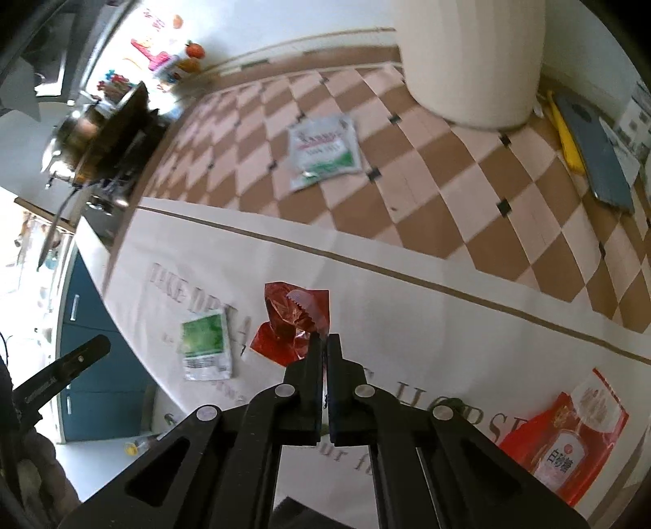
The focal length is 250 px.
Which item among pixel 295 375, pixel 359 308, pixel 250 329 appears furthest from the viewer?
pixel 250 329

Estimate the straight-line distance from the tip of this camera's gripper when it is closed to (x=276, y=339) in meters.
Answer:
0.027

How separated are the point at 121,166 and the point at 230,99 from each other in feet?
0.916

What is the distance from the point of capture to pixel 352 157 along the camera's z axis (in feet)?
0.720

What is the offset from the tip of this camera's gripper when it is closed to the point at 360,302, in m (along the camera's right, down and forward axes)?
(0.026, -0.017, 0.054)

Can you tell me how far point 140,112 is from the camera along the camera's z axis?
0.330 m

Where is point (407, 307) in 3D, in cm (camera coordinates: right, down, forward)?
(6.0, 2.2, 17.0)

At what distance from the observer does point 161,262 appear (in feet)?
0.949

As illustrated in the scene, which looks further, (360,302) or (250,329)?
(250,329)

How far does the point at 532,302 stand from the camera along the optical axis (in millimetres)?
136

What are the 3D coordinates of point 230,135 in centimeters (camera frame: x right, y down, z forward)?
(-13.4, -20.4, 30.7)

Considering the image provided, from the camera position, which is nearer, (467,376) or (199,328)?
(467,376)

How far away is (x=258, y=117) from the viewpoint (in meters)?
0.294

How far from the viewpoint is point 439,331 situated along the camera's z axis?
0.516 feet

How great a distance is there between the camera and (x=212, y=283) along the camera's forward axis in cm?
24.1

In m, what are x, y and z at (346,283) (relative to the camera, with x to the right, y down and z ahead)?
(0.018, 0.006, 0.191)

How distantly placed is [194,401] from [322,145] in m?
0.300

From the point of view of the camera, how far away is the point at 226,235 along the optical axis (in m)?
0.251

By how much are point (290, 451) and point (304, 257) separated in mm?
168

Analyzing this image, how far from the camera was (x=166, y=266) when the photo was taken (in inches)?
11.13

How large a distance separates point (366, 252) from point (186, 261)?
0.690ft

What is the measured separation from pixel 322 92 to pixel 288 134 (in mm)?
81

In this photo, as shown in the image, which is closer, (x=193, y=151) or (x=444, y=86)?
(x=444, y=86)

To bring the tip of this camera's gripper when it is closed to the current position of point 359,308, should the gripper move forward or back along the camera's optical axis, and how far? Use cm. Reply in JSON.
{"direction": "forward", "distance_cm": 5.3}

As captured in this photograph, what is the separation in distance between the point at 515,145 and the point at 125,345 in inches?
61.22

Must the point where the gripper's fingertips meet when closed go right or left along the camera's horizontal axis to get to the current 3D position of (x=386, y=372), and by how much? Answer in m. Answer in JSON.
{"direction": "right", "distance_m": 0.043}

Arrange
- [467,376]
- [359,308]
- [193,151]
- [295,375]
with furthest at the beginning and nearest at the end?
[193,151], [359,308], [467,376], [295,375]
